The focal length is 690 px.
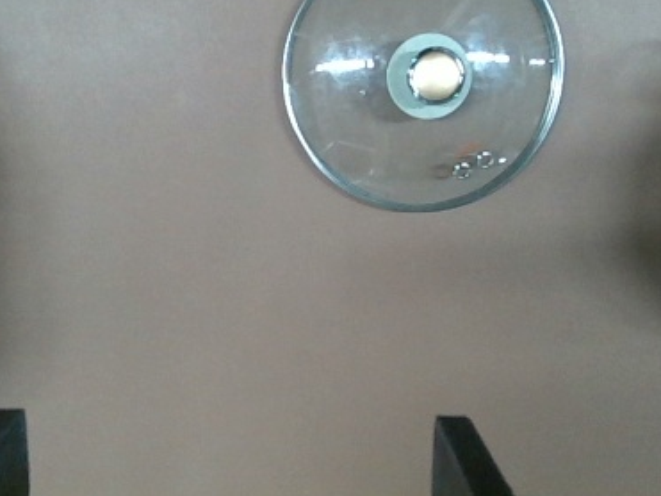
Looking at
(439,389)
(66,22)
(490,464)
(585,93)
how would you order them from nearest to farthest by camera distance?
(490,464) → (66,22) → (585,93) → (439,389)

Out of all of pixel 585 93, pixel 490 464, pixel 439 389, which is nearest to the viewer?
pixel 490 464

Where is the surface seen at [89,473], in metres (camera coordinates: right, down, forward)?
(-0.235, 0.219, 0.673)

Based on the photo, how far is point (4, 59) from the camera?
57.5 centimetres

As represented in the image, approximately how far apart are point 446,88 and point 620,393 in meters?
0.342

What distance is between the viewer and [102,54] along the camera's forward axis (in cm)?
57.9

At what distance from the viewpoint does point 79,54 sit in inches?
22.74

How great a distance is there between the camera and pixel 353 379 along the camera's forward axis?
2.172 ft

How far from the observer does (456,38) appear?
59.4cm

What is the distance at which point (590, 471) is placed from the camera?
695mm

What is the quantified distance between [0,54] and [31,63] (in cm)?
2.8

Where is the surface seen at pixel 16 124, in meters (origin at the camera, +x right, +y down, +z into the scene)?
(-0.280, -0.110, 0.589)

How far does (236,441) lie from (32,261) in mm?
256

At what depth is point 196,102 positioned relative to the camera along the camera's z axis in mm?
594

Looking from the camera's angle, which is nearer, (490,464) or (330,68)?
(490,464)

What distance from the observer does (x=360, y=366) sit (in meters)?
0.660

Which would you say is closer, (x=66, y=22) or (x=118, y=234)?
(x=66, y=22)

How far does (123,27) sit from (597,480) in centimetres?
60.9

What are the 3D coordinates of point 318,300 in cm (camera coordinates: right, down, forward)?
(-1.3, 4.7, 64.3)

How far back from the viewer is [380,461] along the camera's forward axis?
683 mm

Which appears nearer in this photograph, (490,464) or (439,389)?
(490,464)

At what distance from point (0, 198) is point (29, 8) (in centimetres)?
17.3

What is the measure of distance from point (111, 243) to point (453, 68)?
0.336 metres
